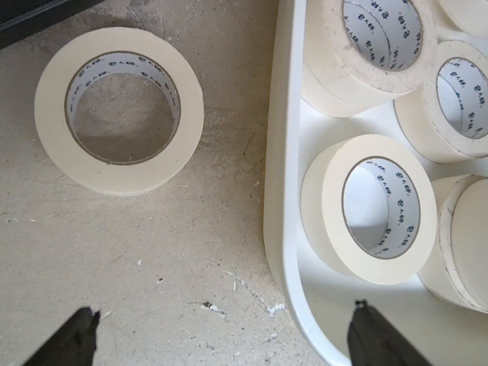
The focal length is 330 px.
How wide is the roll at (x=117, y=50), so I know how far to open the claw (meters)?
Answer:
0.115 m
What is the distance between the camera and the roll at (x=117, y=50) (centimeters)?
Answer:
24.5 cm
